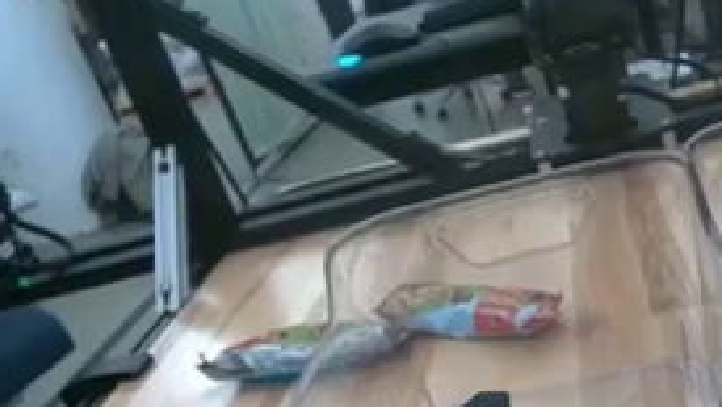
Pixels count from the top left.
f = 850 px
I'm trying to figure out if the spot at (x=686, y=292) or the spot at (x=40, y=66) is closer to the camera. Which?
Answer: the spot at (x=686, y=292)
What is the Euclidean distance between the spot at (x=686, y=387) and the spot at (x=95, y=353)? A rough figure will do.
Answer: 436 millimeters
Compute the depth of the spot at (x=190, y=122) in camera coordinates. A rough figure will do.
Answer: 759 millimeters
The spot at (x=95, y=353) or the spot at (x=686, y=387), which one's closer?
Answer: the spot at (x=686, y=387)
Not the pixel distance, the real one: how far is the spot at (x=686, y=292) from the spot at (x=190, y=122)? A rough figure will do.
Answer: 455 millimeters
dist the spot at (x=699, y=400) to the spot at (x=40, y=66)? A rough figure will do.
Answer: 4599 millimeters
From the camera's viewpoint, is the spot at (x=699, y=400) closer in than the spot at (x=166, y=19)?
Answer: yes
